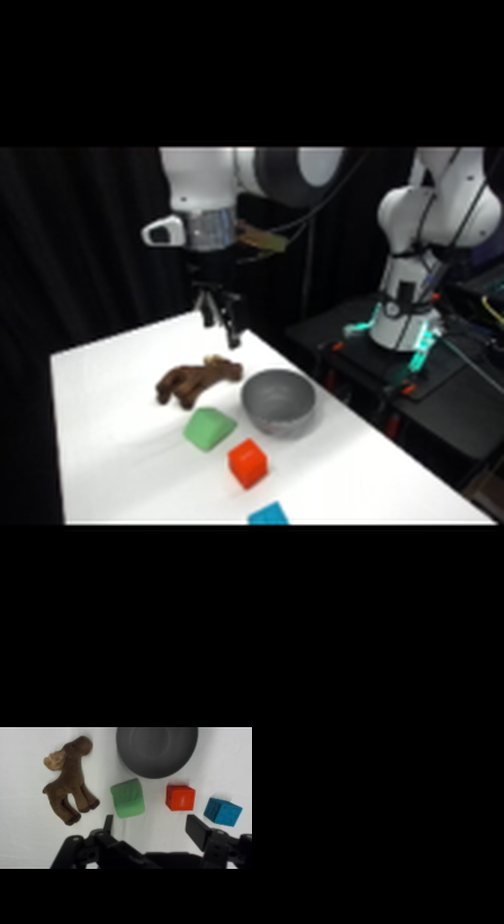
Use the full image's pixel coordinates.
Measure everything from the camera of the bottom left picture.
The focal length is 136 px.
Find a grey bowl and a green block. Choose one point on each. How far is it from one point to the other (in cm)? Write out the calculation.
Grey bowl: at (158, 751), depth ≈ 34.6 cm
Green block: at (128, 798), depth ≈ 35.0 cm
Offset across the image ≈ 14.2 cm
Depth offset = 35.0 − 34.6 = 0.4 cm
Straight-line distance = √(offset across the image² + depth offset²) = √(14.2² + 0.4²) = 14.2 cm
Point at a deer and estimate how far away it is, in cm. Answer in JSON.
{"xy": [69, 780], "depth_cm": 32.8}
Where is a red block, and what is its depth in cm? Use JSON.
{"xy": [180, 797], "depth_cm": 33.6}
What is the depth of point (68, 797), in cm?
38.5
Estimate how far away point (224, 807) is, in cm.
34.3
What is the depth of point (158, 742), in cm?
34.1
